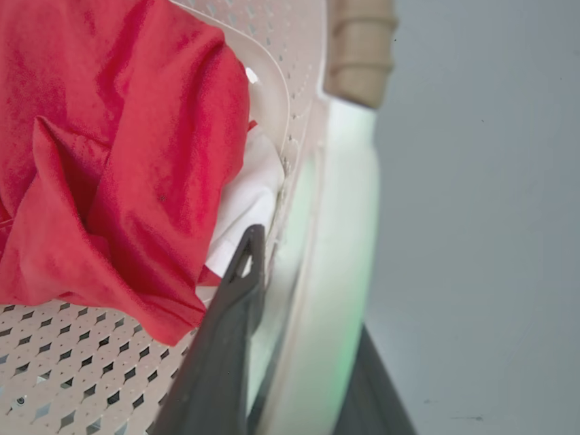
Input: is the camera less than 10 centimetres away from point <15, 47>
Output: no
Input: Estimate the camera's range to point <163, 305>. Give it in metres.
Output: The distance from the camera to point <163, 305> is 0.195 metres.
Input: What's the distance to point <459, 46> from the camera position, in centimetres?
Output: The camera is separated from point <459, 46> by 40.2 centimetres.
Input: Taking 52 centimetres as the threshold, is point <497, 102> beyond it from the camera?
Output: no
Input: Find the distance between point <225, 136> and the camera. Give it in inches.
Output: Point <225, 136> lies at roughly 8.1 inches from the camera.
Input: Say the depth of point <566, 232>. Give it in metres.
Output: Point <566, 232> lies at roughly 0.394 metres from the camera.
